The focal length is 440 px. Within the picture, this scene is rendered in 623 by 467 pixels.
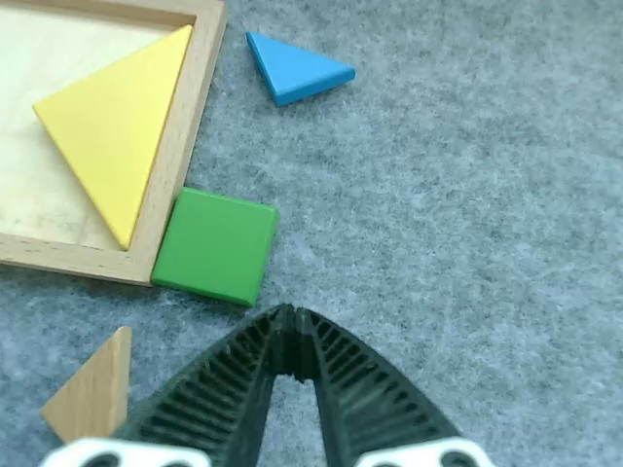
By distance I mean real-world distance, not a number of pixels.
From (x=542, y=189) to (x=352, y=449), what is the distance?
0.138m

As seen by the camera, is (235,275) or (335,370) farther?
(235,275)

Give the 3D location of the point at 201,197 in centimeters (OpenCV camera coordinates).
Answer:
(-4.3, -1.3, 15.6)

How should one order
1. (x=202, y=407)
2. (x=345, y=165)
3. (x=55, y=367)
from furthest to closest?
(x=345, y=165), (x=55, y=367), (x=202, y=407)

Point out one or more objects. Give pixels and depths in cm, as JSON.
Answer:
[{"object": "green square", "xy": [216, 243], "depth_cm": 15.1}, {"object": "small light blue triangle", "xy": [298, 68], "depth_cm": 17.5}]

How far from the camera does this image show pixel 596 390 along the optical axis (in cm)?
15.0

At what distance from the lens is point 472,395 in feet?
0.488

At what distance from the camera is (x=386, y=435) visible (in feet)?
0.257

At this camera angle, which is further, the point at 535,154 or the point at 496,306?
the point at 535,154

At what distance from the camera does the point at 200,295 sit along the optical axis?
0.153m

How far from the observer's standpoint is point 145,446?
7.2 centimetres

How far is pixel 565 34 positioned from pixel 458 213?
0.104 metres

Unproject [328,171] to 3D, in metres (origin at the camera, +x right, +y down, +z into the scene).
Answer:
(0.002, -0.024, 0.172)

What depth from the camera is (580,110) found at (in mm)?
186

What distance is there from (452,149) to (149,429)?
0.480ft

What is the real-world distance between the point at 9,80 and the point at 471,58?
7.55 inches

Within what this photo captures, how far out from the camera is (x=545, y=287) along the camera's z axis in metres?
0.160

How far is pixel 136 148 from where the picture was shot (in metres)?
0.160
